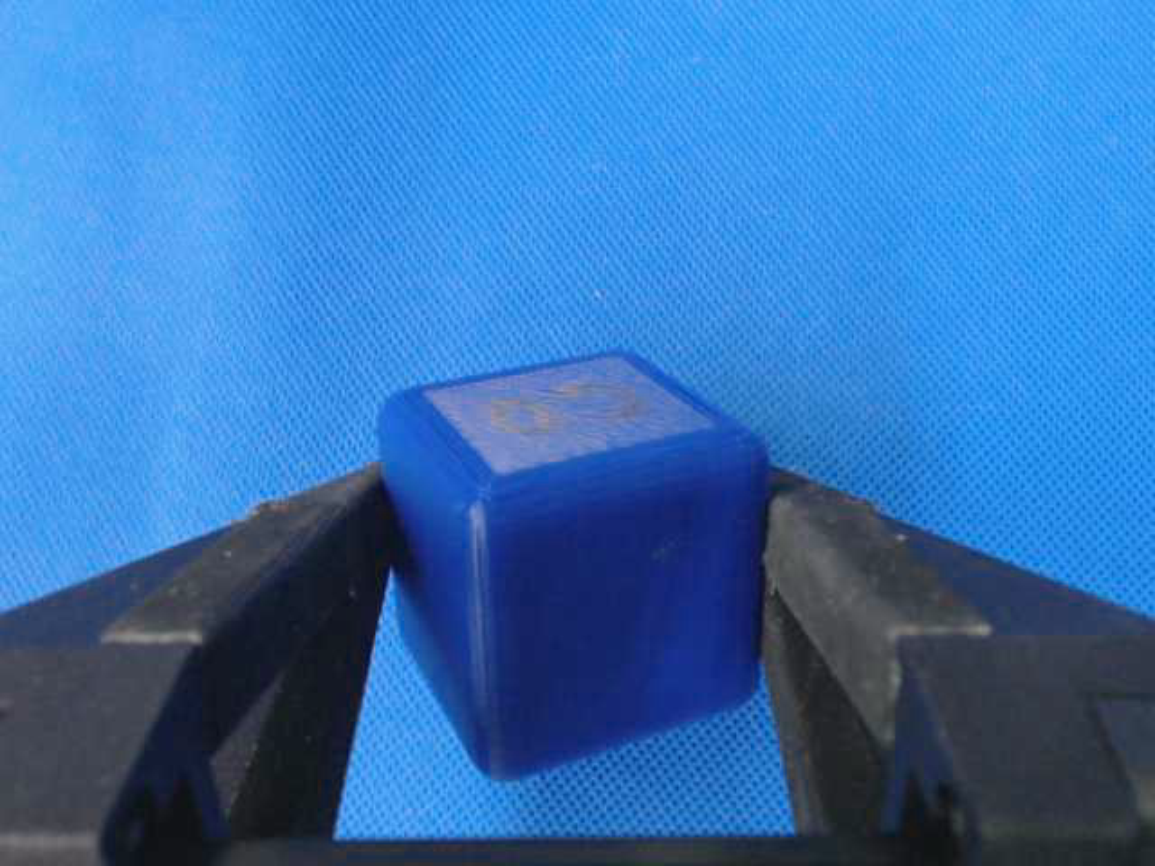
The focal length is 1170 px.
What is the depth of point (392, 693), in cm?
18.6
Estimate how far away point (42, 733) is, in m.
0.078
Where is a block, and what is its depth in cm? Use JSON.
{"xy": [580, 504], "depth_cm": 12.2}
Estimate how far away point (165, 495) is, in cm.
19.5
